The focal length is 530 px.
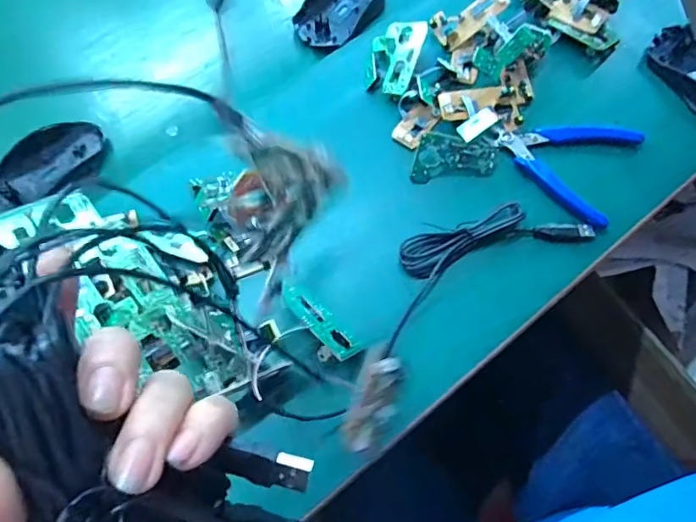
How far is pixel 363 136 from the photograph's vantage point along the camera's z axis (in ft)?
1.511

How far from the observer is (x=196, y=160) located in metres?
0.459

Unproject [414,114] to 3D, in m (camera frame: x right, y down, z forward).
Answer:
(0.058, -0.128, 0.461)

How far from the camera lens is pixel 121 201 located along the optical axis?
0.441m

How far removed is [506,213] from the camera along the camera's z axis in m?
0.423

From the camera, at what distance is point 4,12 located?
2.027 ft

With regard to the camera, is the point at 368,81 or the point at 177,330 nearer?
the point at 177,330

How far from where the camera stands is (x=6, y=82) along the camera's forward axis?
2.072 feet

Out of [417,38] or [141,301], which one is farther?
[417,38]

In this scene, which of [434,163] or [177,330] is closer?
[177,330]

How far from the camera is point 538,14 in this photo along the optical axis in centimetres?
49.5

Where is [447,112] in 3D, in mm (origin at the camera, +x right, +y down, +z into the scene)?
(84, -125, 443)

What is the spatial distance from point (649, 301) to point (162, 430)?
71.2 centimetres

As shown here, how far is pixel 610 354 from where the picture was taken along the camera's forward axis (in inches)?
25.74

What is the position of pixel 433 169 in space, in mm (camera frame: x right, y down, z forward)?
(71, -77, 439)

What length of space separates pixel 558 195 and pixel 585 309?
283mm

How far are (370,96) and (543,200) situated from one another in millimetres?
177

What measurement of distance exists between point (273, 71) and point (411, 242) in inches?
8.78

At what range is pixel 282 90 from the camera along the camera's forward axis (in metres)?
0.487

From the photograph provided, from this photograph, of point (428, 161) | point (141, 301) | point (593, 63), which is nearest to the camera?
point (141, 301)

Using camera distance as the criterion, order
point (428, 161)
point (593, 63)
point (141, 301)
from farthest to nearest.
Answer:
1. point (593, 63)
2. point (428, 161)
3. point (141, 301)

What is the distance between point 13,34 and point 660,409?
2.864 ft

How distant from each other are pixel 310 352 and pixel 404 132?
0.206 meters
